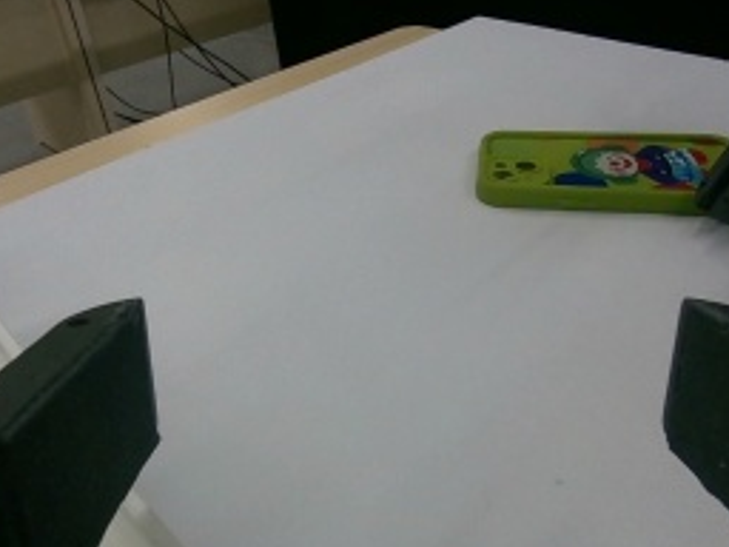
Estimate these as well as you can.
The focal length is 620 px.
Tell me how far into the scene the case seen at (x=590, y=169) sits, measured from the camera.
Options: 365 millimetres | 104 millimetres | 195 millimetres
365 millimetres
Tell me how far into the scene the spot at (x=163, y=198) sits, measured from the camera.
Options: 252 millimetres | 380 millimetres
380 millimetres
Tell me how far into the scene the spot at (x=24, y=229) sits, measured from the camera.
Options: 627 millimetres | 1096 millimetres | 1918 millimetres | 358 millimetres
358 millimetres
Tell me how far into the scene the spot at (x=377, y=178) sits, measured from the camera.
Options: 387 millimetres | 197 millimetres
387 millimetres
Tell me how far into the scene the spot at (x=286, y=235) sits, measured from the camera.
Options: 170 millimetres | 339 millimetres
339 millimetres
